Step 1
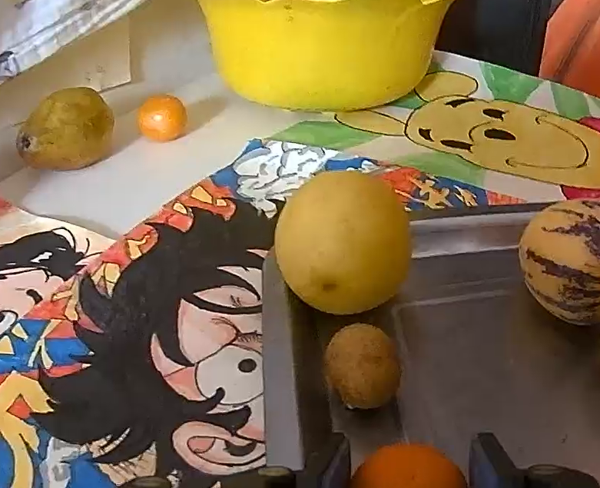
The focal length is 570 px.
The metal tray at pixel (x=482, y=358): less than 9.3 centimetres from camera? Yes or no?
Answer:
No
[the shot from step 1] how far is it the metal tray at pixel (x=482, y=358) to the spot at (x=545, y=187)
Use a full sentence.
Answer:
The distance separating the metal tray at pixel (x=482, y=358) and the spot at (x=545, y=187) is roughly 15.6 centimetres.
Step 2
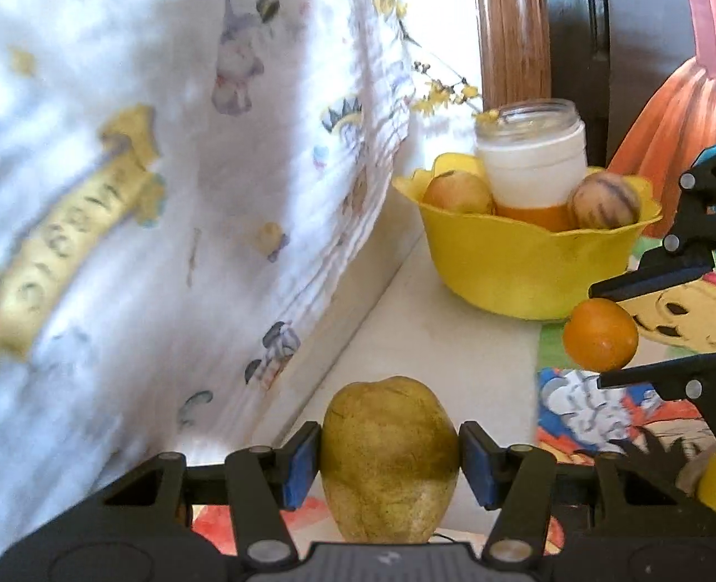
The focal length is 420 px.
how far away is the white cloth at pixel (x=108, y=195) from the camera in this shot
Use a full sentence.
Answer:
The image puts the white cloth at pixel (x=108, y=195) at a depth of 8.1 centimetres.
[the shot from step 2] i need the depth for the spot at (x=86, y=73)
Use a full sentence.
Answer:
The range from the camera to the spot at (x=86, y=73) is 6.6 centimetres.
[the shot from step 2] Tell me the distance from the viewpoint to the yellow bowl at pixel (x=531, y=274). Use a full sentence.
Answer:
From the look of it, the yellow bowl at pixel (x=531, y=274) is 26.2 centimetres from the camera.
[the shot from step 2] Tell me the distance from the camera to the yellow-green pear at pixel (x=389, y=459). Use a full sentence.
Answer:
From where the picture was taken, the yellow-green pear at pixel (x=389, y=459) is about 12.2 centimetres away.
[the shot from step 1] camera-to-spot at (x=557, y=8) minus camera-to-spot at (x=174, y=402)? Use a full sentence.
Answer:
The spot at (x=557, y=8) is more remote from the camera than the spot at (x=174, y=402) by 43.5 centimetres.
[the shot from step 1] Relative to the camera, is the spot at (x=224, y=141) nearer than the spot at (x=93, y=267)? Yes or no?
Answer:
No
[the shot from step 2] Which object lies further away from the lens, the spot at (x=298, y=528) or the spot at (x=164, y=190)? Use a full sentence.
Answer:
Looking at the spot at (x=298, y=528) and the spot at (x=164, y=190), the one further back is the spot at (x=298, y=528).
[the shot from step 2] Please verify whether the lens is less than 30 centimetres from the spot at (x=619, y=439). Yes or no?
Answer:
Yes
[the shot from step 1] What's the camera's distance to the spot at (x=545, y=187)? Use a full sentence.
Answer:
Along the camera's viewing axis, the spot at (x=545, y=187) is 31.7 centimetres out.
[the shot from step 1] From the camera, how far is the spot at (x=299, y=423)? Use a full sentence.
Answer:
The image puts the spot at (x=299, y=423) at a depth of 17.3 centimetres.
